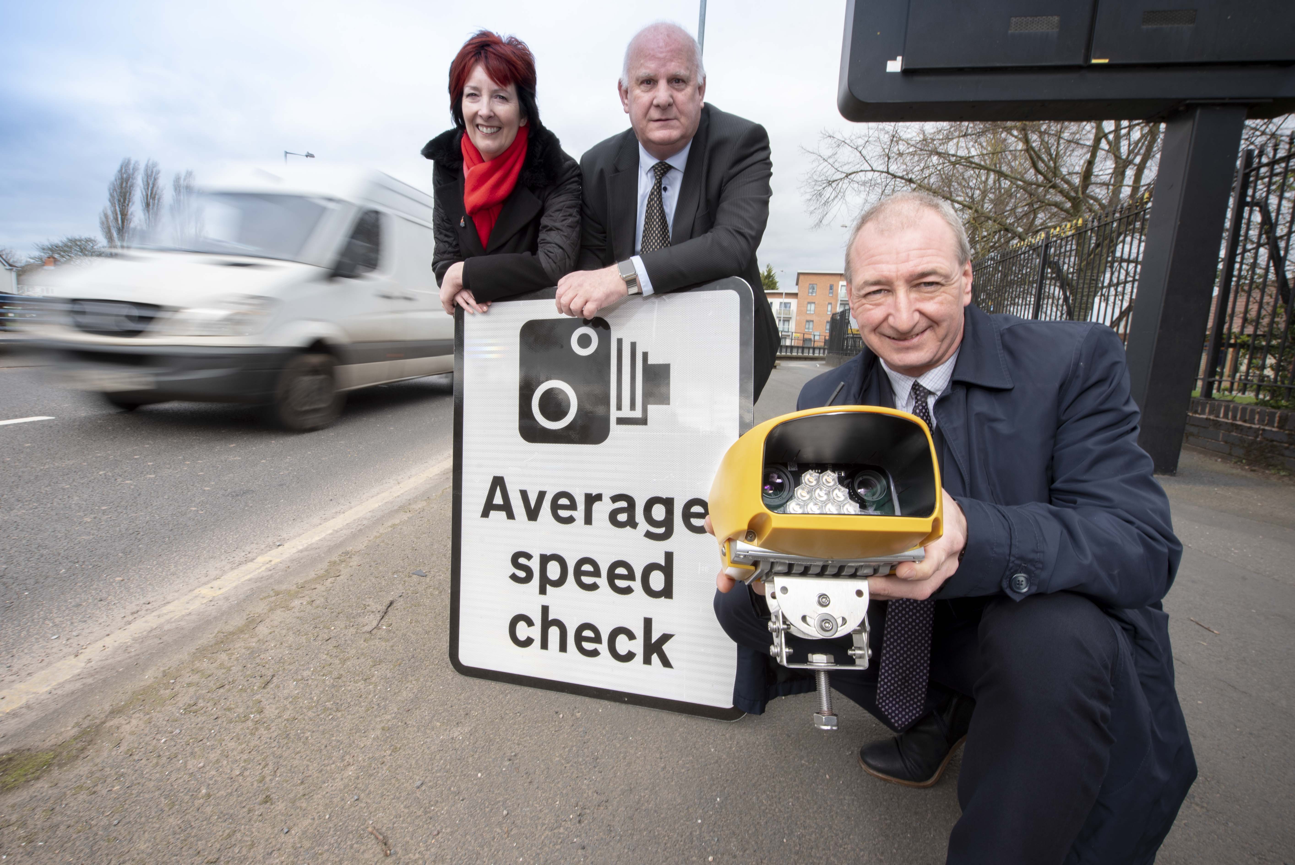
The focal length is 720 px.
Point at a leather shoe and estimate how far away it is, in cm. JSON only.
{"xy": [921, 746], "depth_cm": 126.7}
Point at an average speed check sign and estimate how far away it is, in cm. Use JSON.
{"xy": [597, 495], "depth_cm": 141.4}
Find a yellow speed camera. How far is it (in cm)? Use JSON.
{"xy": [825, 522], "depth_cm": 83.5}
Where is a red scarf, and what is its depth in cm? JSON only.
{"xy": [490, 180], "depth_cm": 153.4}
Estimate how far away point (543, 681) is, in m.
1.453
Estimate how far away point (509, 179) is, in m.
1.554
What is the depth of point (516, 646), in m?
1.471
